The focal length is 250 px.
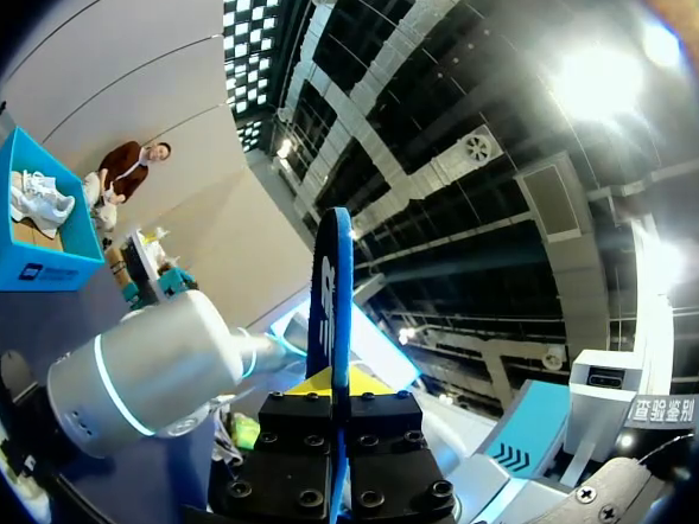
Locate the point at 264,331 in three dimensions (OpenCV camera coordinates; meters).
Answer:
(-0.721, 0.583, 1.979)

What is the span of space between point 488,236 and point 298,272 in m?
4.735

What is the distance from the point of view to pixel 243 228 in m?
2.203

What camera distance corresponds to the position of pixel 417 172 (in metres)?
5.530

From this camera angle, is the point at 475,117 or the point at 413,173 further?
the point at 413,173

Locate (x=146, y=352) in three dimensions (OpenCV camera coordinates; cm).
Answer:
(-14.6, 6.4, 12.8)

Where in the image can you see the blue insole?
[330,302]

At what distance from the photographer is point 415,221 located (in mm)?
6526

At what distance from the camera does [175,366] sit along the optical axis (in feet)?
0.451

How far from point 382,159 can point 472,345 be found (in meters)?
5.943

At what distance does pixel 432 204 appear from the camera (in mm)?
5881

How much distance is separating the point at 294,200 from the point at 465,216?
6249 mm

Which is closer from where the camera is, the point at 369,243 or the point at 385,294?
the point at 369,243

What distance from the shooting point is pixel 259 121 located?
24.461 ft

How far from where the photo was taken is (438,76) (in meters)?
3.786

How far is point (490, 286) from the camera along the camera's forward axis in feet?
18.567

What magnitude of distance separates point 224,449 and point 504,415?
2.170 metres

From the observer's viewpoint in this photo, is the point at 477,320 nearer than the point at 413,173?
No
